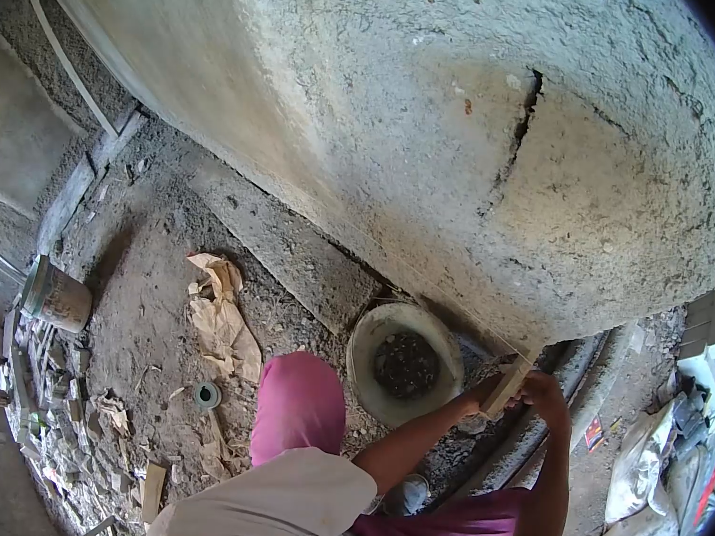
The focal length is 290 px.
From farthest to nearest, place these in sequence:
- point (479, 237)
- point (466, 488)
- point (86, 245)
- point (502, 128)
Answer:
1. point (86, 245)
2. point (466, 488)
3. point (479, 237)
4. point (502, 128)

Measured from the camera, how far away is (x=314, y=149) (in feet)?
1.305

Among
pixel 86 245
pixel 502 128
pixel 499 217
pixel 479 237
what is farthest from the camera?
pixel 86 245

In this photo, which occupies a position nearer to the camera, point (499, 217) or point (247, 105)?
point (499, 217)

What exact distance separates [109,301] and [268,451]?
4.087 ft

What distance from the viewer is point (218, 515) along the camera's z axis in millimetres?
129

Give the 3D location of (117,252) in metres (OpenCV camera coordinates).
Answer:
(-1.231, -0.091, 1.119)

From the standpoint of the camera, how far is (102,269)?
1.105 metres

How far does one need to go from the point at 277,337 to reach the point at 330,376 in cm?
47.9

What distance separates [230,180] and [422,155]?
3.291 feet

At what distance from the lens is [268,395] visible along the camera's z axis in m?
0.360

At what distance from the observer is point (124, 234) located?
116.9 centimetres

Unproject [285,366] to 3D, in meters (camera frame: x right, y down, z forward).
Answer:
(-0.097, 0.135, 0.372)

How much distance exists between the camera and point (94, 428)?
2.440 feet

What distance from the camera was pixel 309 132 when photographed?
0.360m

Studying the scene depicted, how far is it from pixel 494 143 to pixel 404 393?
624mm

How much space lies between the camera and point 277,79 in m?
0.287

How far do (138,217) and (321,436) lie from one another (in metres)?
1.457

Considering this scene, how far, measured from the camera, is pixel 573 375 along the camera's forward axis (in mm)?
553

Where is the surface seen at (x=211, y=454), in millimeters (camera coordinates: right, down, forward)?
(-450, 589, 693)

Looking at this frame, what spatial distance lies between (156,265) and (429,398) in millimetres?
1127

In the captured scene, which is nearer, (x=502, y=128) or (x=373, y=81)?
(x=502, y=128)
